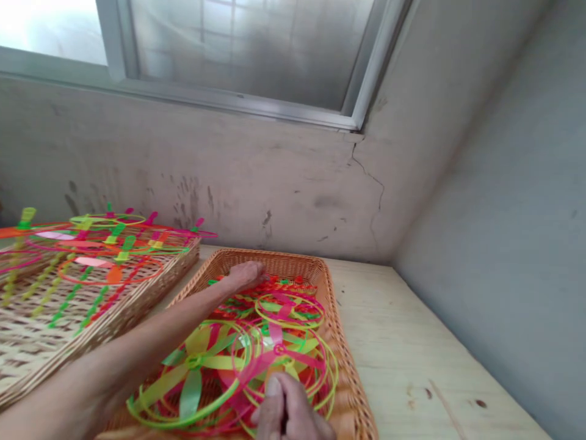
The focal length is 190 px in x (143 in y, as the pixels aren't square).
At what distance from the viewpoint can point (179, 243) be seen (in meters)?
0.54

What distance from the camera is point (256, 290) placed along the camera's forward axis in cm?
42.1

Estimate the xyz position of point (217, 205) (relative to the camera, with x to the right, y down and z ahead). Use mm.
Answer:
(-242, -62, 609)

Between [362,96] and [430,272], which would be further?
[430,272]

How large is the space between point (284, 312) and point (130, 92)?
740 millimetres

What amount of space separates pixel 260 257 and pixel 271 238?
0.17 meters

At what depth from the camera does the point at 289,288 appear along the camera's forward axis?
46.2 cm

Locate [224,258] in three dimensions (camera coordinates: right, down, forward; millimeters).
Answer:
(-184, 136, 509)

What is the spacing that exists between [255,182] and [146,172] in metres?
0.31

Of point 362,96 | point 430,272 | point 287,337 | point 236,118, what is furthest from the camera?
point 430,272

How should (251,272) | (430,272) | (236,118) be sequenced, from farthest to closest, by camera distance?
(430,272) → (236,118) → (251,272)

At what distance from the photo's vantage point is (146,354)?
17.6 cm

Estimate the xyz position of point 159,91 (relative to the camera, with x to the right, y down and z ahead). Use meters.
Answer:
(-0.327, -0.418, 0.460)

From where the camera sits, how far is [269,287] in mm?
440

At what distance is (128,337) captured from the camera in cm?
17.5

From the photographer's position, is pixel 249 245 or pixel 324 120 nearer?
pixel 324 120

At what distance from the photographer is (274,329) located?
30.5 centimetres

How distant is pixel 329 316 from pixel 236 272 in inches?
8.14

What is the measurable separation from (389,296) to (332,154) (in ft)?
1.84

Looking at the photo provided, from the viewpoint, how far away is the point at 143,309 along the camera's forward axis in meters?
0.36

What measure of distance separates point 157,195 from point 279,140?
42.6 centimetres

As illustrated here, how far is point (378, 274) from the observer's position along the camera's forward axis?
0.68 meters

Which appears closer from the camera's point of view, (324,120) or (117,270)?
(117,270)
